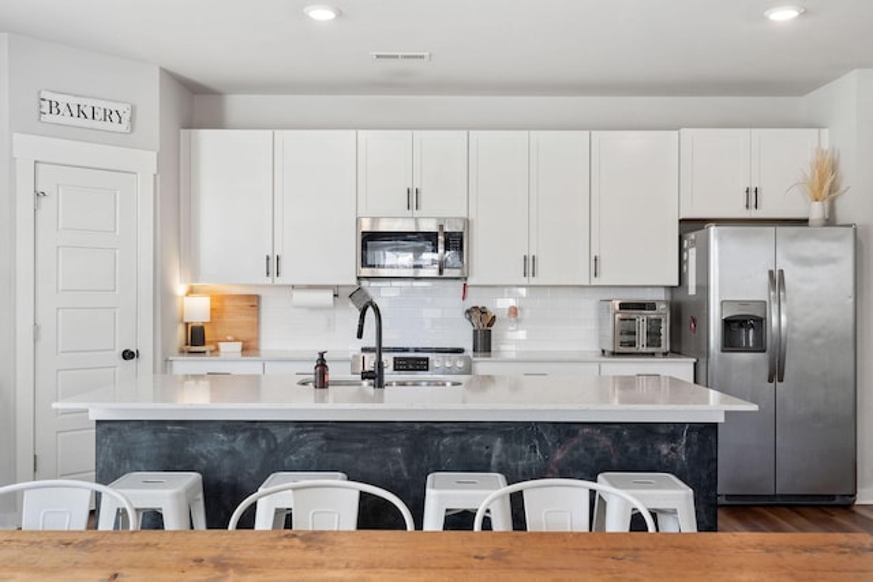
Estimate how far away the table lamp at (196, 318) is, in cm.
473.4
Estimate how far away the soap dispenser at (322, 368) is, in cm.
295.9
